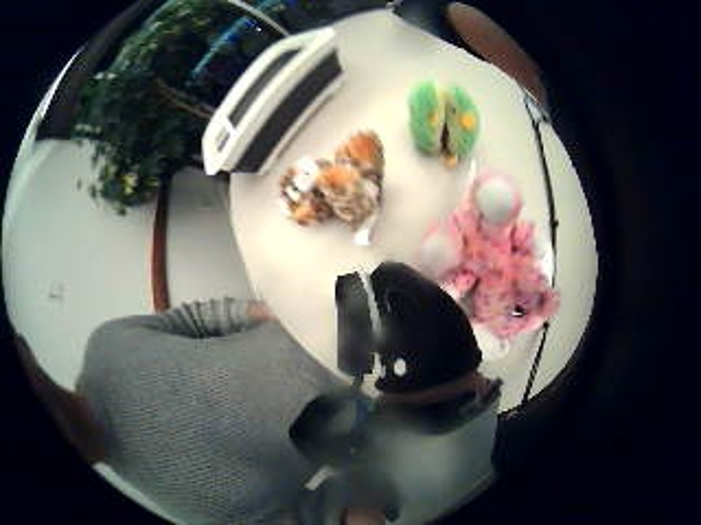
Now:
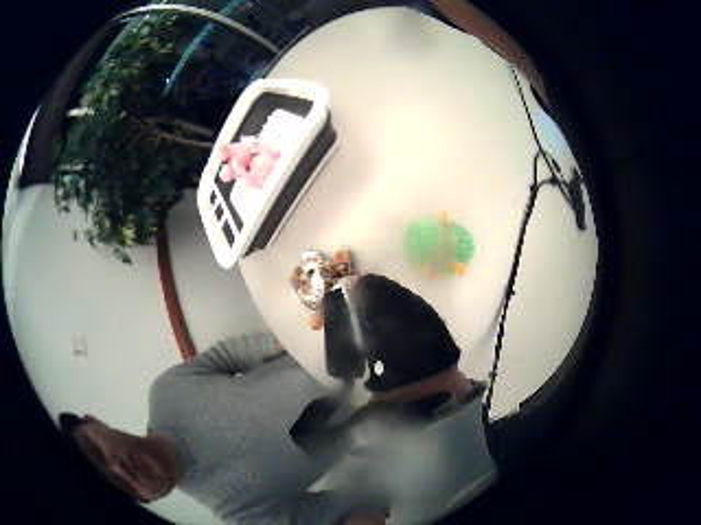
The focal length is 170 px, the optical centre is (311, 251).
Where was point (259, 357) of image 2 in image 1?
[230, 315]
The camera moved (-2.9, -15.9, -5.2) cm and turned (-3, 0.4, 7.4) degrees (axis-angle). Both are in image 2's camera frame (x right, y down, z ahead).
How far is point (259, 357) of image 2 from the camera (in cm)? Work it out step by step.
Match in image 1: (230, 315)
Lens distortion: too large to triangulate
Estimated depth ≈ 45.6 cm
